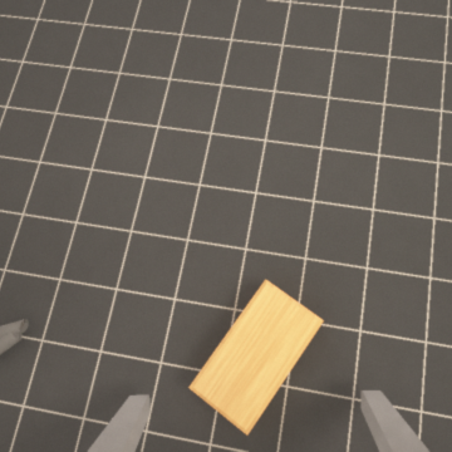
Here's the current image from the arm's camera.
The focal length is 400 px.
The axial distance from the jaws to point (77, 168) is 0.054 m.
To center on point (77, 168), the arm must translate left.
The distance from the fingertips to the block is 0.016 m.
In the gripper frame, the vertical correction needed to align with point (77, 168) is 0.081 m up.
